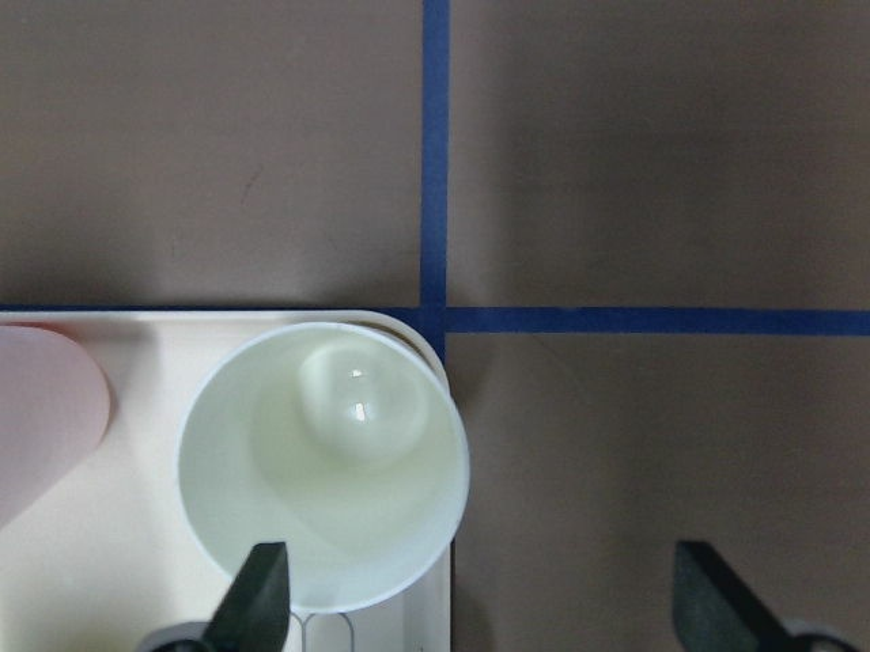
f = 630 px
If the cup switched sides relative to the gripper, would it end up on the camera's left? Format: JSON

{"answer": "no"}

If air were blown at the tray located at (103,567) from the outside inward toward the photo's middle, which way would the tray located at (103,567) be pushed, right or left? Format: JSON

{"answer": "right"}

